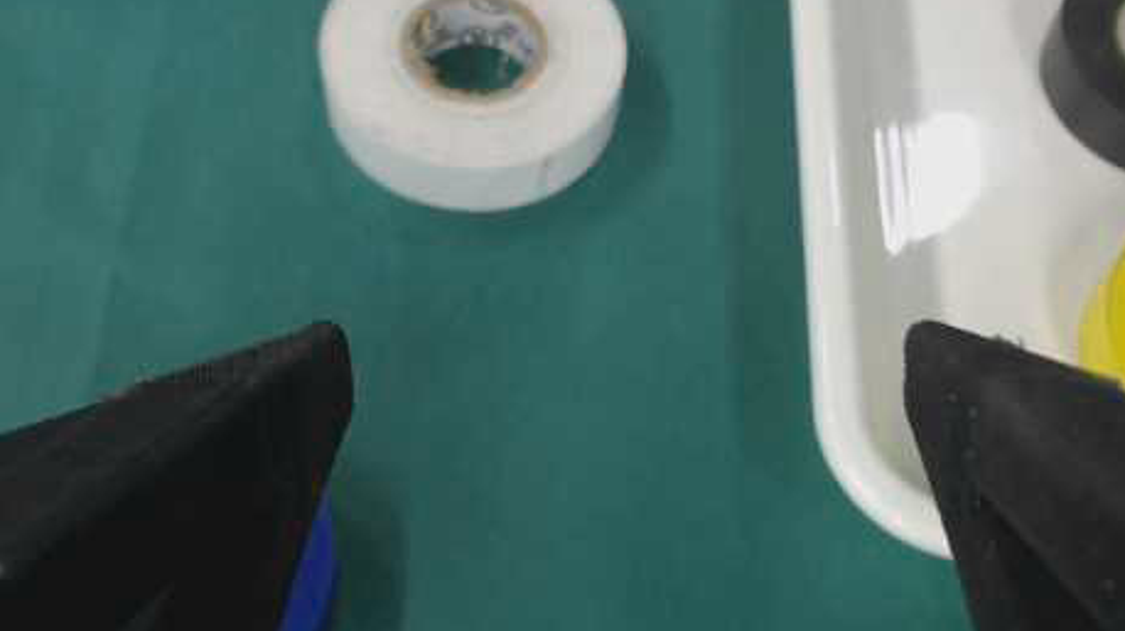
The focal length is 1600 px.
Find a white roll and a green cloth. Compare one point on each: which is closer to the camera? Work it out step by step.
White roll: at (504, 148), depth ~ 38.0 cm
Green cloth: at (625, 615), depth ~ 34.1 cm
Comparison: 34.1 < 38.0
Closer to the camera: green cloth
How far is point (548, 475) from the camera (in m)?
0.36
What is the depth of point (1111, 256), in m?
0.40
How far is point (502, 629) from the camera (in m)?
0.34
